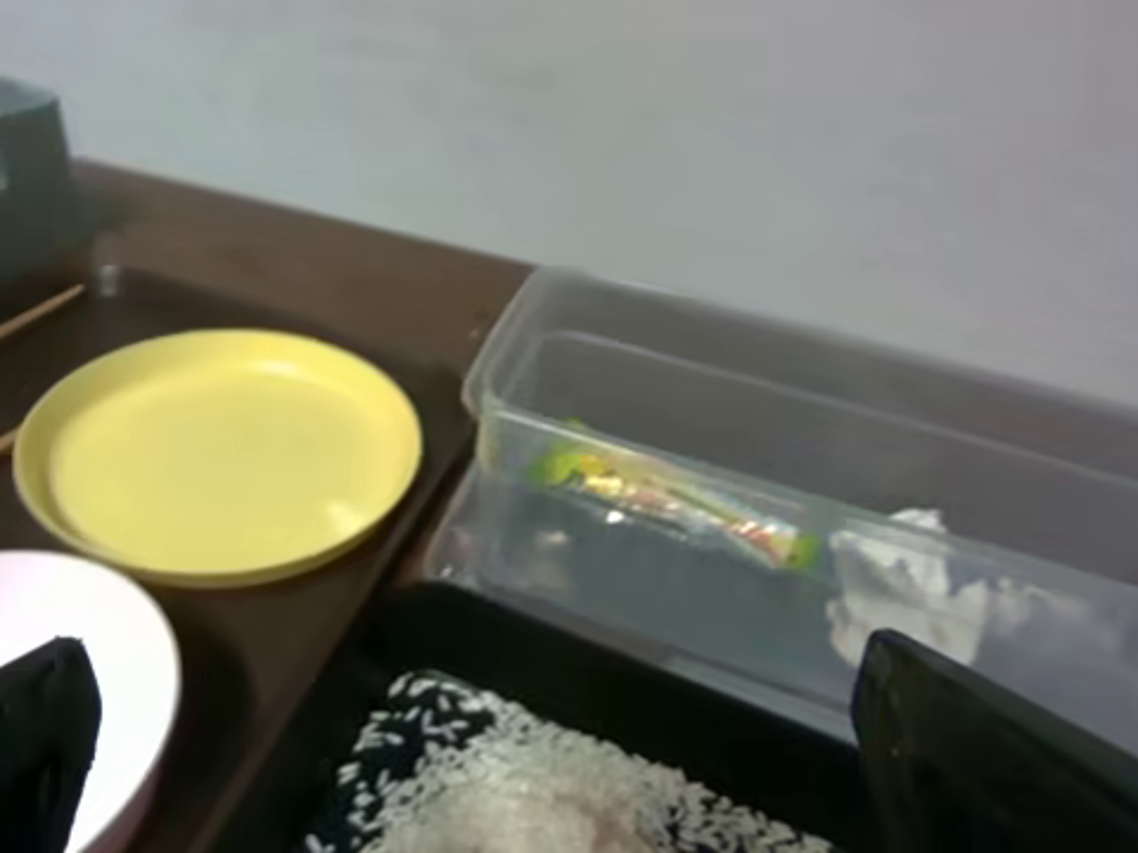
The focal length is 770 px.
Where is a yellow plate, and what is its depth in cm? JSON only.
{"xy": [216, 453], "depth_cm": 38.2}
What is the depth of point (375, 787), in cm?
25.8
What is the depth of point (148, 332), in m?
0.470
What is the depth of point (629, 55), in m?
0.526
